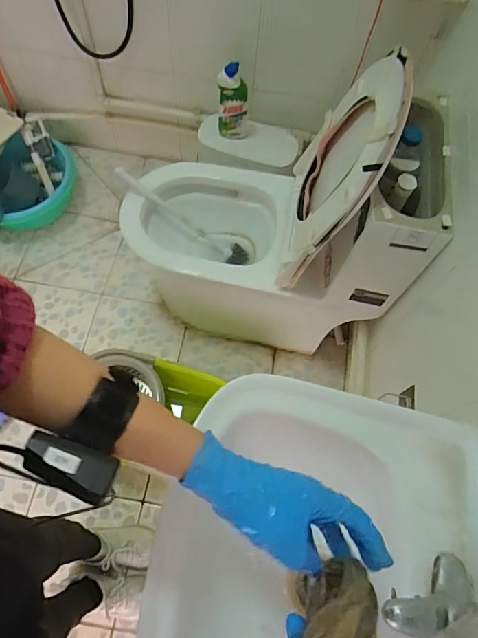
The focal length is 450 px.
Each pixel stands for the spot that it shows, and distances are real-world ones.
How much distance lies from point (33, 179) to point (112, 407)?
1404mm

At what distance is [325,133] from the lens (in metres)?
1.005

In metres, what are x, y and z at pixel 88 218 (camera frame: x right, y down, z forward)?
(-0.520, -0.347, 1.544)

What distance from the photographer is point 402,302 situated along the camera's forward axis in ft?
3.298

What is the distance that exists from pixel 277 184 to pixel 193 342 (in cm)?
52.3

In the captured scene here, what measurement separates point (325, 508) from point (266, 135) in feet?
3.985

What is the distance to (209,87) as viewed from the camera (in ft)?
4.386

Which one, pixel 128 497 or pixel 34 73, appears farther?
pixel 34 73

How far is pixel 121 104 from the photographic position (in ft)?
4.633

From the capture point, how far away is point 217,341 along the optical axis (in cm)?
136.6

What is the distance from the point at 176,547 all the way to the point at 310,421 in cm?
22.1

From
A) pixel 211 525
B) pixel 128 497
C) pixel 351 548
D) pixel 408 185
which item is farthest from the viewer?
pixel 128 497

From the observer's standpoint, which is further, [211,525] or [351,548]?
[211,525]

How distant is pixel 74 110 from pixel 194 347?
869mm

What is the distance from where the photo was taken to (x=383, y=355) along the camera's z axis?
3.515ft

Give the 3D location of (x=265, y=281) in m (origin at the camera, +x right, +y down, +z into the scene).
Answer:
(0.061, -0.087, 1.032)

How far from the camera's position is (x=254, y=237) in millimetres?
1274

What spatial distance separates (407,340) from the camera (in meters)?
1.026

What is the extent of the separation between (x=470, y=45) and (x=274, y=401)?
88.7 cm

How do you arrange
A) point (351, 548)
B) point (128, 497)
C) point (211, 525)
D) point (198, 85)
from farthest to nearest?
1. point (198, 85)
2. point (128, 497)
3. point (211, 525)
4. point (351, 548)

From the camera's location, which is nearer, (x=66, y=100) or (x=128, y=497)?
(x=128, y=497)

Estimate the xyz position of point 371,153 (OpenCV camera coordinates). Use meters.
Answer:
(0.219, -0.272, 0.735)

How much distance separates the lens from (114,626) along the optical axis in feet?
3.509
